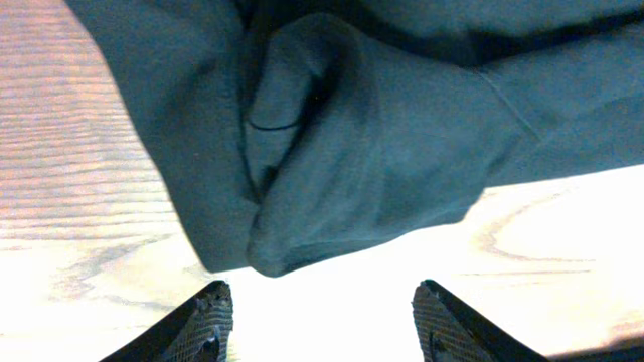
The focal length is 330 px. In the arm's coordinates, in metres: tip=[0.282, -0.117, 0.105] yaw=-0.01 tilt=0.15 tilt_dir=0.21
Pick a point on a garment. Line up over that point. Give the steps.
Garment: at (334, 115)
Going straight down, the gripper lands at: (299, 185)
Gap right in the image ≈ 0.017 m
Gap up in the image ≈ 0.036 m
Image right, in the arm's axes = (cos(yaw), sin(yaw)) = (cos(-0.01), sin(-0.01)) = (1.000, -0.010)
Image up, in the arm's axes = (-sin(yaw), cos(yaw)) = (0.010, 1.000)
Move = gap right * image right + gap up * image up = 0.017 * (1.000, -0.010) + 0.036 * (0.010, 1.000) = (0.017, 0.036) m
New position = tip + move = (0.282, -0.117) + (0.017, 0.036) = (0.299, -0.081) m
Distance to move = sqrt(0.017^2 + 0.036^2) = 0.040 m
Lined up to begin with (within 0.02 m)? 0.040 >= 0.02, so no
